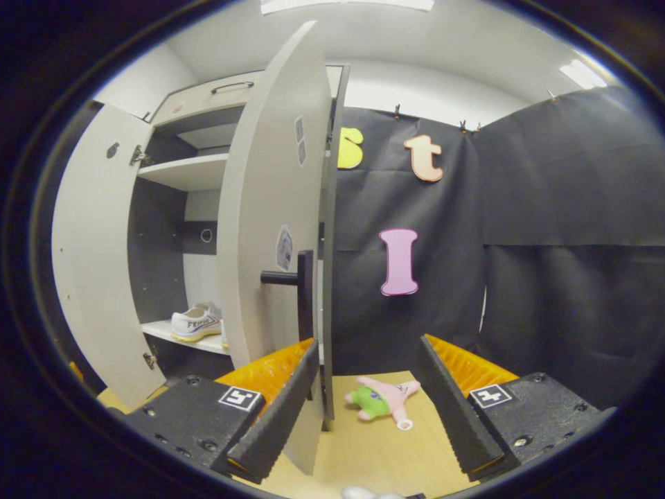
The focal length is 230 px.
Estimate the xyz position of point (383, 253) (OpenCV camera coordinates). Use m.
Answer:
(0.207, 0.017, 0.891)

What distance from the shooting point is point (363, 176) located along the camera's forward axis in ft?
2.957

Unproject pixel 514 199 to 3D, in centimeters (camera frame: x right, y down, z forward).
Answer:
(71.7, -23.6, 64.9)

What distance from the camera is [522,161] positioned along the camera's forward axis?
57.1 cm

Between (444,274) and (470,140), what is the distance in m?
0.795

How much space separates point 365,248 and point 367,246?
13 mm

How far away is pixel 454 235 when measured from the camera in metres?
0.876

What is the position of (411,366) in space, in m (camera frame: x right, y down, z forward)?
(0.368, 0.651, 0.890)

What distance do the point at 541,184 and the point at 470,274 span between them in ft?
1.844

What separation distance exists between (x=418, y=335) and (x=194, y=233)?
1017mm

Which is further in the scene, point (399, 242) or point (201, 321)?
point (399, 242)

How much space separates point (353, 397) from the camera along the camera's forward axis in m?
0.578

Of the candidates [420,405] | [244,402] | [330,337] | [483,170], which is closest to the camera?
[244,402]

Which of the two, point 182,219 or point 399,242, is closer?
point 182,219

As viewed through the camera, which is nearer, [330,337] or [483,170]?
[330,337]

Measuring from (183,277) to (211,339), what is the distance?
334 millimetres

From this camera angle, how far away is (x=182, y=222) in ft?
2.074

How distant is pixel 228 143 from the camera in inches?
23.85

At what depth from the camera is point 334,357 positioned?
2.893ft

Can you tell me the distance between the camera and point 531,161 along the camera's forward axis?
0.523 meters

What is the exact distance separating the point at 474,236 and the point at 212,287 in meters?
1.083

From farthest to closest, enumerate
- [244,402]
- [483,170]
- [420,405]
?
1. [483,170]
2. [420,405]
3. [244,402]

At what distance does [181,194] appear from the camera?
60.2 centimetres
